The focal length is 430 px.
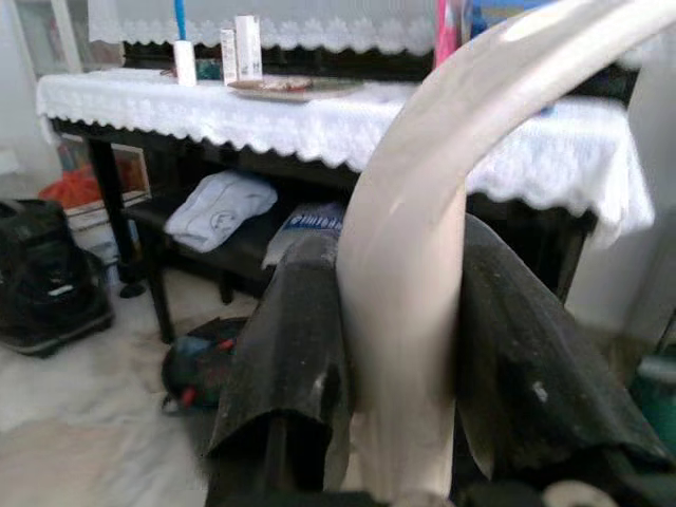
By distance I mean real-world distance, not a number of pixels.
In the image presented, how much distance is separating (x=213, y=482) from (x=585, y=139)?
0.66 meters

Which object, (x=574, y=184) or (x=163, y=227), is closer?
(x=574, y=184)

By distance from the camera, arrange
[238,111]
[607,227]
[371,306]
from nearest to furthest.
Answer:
[371,306] → [607,227] → [238,111]

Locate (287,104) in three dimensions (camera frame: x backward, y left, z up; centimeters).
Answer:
(-82.0, 9.8, 27.2)

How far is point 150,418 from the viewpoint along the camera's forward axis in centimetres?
105.2

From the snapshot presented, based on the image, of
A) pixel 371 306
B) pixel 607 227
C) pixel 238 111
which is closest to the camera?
pixel 371 306

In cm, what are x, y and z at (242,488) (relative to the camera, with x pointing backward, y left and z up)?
(-8.1, 1.8, -4.6)

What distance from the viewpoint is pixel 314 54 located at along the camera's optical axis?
107.5cm

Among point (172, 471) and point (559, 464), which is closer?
point (559, 464)

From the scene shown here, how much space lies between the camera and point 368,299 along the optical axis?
0.07 metres

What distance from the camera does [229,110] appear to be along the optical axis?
0.88m

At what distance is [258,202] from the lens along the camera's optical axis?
39.00 inches

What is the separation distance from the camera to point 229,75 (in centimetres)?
99.4

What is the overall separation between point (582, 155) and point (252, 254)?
0.62 m

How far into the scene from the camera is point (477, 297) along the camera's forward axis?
6.7 cm

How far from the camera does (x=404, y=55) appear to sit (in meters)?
0.96

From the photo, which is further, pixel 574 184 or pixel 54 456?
pixel 54 456

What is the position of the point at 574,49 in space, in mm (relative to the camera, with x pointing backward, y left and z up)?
(-86, -47, 39)

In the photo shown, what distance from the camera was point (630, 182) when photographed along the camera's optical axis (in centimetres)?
57.2

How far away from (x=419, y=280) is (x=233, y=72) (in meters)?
1.04

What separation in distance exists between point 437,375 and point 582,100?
2.863ft

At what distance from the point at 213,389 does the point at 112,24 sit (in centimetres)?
116.8

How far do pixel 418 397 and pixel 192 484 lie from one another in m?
1.01
